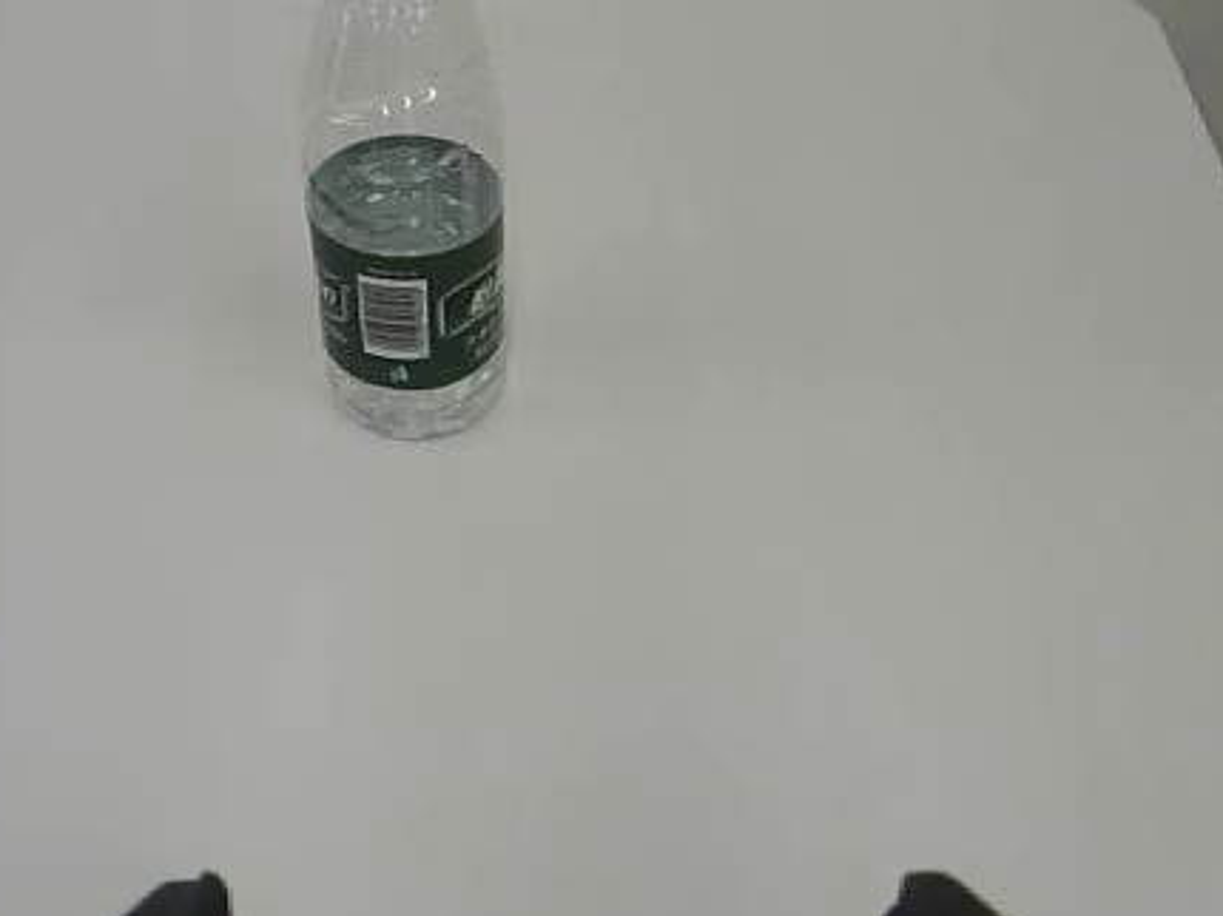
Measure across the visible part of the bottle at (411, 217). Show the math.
True size ≈ 5.7 cm
Edge pixels: (312, 219), (503, 217)
Size in pixels = √((503 − 312)² + (219 − 217)²) = 191 px
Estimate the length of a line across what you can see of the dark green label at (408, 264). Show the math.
True size ≈ 5.6 cm
Edge pixels: (317, 264), (499, 264)
Size in pixels = 499 − 317 = 182 px
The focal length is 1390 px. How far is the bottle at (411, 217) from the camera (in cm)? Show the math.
Distance from the camera = focal length × true size / size in pixels = 1390 × 5.7 / 191 = 41.5 cm
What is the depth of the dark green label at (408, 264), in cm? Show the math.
Distance from the camera = focal length × true size / size in pixels = 1390 × 5.6 / 182 = 42.8 cm
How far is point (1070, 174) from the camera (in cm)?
59.8
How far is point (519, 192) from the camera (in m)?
0.566
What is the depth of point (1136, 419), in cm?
50.1
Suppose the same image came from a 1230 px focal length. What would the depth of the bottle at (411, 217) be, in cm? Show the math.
Distance from the camera = focal length × true size / size in pixels = 1230 × 5.7 / 191 = 36.7 cm
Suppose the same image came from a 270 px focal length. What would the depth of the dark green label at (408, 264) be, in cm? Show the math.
Distance from the camera = focal length × true size / size in pixels = 270 × 5.6 / 182 = 8.3 cm
